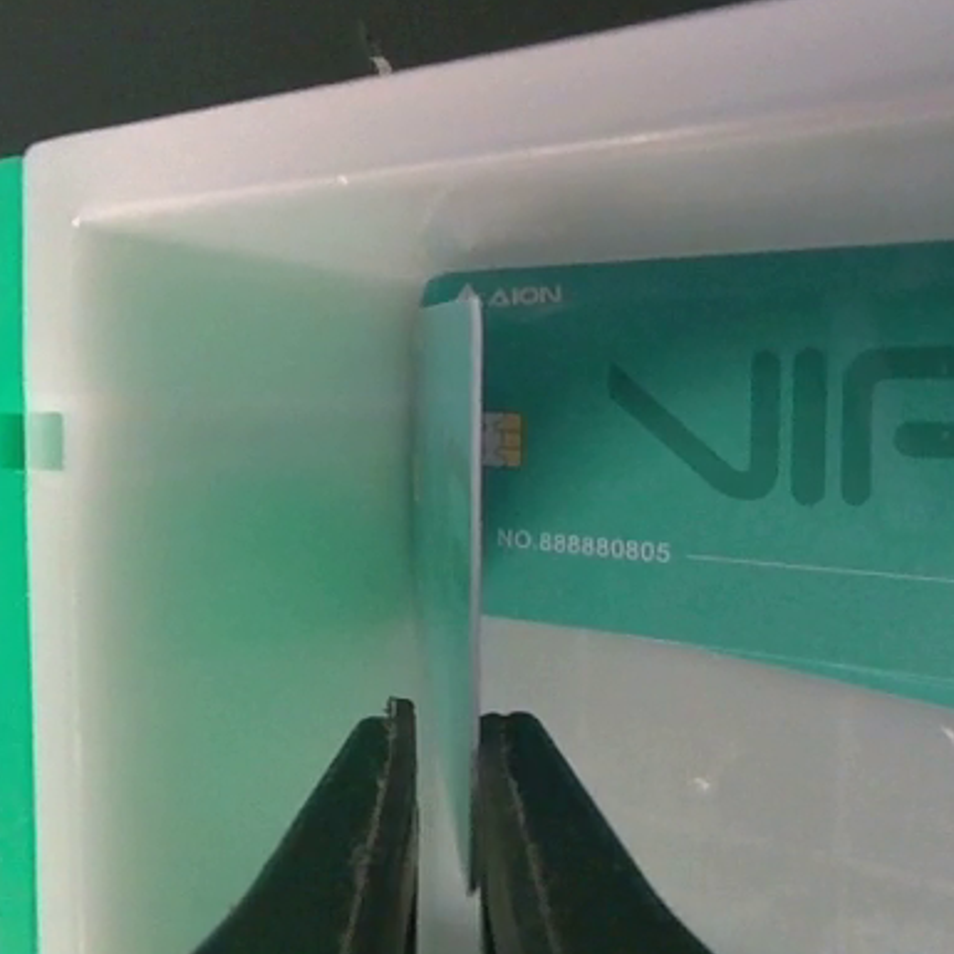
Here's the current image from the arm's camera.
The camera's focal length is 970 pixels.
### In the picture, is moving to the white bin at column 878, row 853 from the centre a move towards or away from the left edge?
away from

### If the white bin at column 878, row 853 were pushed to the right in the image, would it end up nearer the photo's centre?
no

